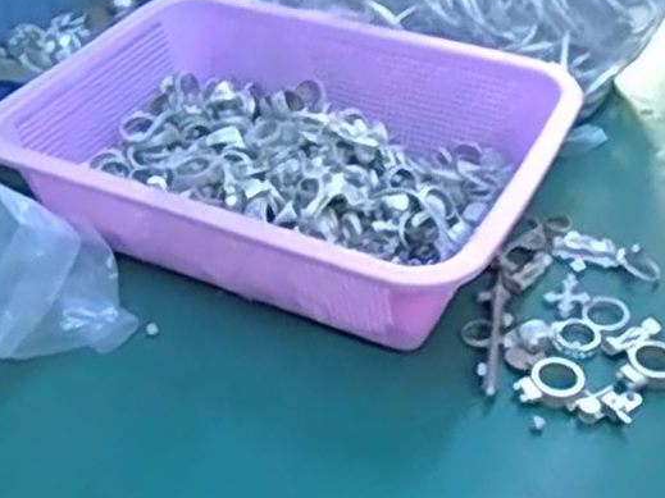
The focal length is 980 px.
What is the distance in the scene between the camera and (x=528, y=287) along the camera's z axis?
550 millimetres

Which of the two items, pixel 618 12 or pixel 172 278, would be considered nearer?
pixel 172 278

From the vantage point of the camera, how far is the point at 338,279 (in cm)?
47.7

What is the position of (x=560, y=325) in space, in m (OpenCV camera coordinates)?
(0.121, 0.041, 0.522)

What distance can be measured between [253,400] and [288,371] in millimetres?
25

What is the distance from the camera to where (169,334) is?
527 mm

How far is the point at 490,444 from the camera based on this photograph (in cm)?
47.0

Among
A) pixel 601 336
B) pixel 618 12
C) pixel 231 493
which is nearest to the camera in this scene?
pixel 231 493

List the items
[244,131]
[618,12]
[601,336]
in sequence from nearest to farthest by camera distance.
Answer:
[601,336]
[244,131]
[618,12]

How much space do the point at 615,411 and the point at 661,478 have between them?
0.122 ft

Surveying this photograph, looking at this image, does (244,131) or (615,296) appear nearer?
(615,296)

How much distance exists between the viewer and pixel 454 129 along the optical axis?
2.043 feet

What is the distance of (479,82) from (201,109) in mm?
179

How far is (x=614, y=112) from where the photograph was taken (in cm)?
69.5

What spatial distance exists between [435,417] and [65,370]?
191 mm

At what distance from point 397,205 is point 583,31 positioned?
0.231 m

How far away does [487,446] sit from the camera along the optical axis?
1.541 feet

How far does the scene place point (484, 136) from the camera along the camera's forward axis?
0.612 meters

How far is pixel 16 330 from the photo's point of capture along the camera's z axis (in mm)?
483

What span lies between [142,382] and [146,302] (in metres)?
0.056

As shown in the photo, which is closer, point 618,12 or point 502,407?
point 502,407

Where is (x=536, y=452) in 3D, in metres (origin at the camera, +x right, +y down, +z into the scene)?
(0.096, 0.096, 0.466)

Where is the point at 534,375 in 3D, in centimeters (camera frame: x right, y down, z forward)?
(10.1, 6.3, 49.0)
